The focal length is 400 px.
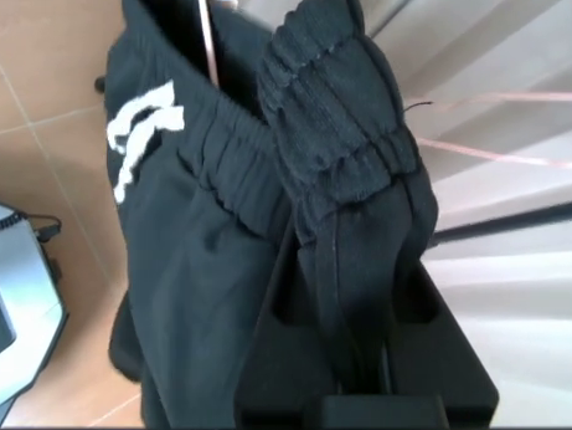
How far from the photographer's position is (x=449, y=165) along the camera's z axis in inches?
39.92

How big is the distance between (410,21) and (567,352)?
0.886 metres

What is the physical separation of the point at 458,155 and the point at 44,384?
48.25 inches

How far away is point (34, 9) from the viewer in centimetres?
120.5

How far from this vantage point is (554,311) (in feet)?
2.980

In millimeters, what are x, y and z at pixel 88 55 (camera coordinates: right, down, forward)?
(-604, -491, 1252)

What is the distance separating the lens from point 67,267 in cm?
113.0

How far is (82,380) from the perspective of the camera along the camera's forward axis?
1105 millimetres

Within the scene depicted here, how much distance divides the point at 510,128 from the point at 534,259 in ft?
1.039

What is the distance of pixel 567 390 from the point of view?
97.6 cm

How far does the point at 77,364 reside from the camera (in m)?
1.104

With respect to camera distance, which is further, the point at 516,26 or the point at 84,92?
the point at 84,92

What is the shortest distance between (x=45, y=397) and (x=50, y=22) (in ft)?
3.487

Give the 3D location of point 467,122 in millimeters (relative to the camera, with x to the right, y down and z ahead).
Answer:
(434, -221, 925)

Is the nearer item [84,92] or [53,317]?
[53,317]

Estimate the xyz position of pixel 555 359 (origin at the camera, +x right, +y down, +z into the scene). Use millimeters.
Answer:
(688, 369, 966)

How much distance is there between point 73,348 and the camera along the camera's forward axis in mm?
1106

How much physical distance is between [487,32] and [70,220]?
114.5 cm

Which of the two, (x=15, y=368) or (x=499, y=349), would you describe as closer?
(x=15, y=368)

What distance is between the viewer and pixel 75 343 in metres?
1.109

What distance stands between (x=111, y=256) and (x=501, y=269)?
3.535 feet
